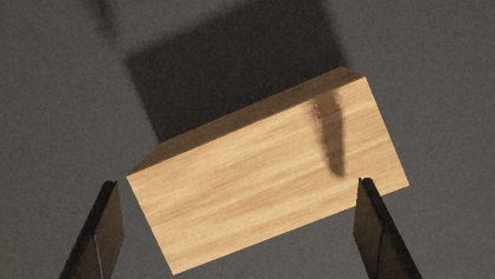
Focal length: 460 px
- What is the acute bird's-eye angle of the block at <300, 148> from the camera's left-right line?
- 24°
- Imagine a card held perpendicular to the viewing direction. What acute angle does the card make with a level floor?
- 13°
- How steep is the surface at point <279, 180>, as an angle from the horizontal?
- 0°
